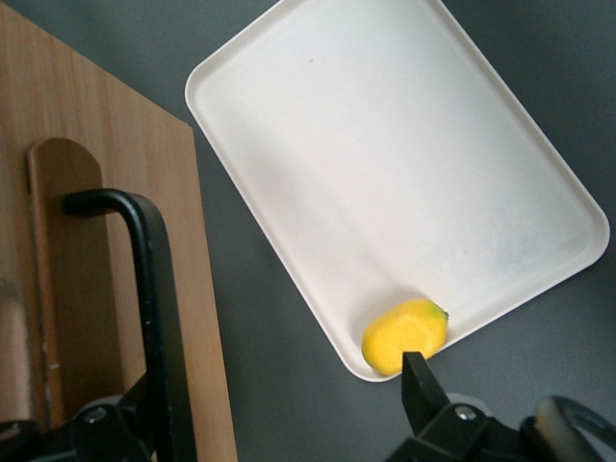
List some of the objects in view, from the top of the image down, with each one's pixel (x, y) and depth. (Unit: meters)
wooden cabinet door: [48, 89]; 0.153 m
white tray: [382, 159]; 0.368 m
yellow lemon: [421, 325]; 0.314 m

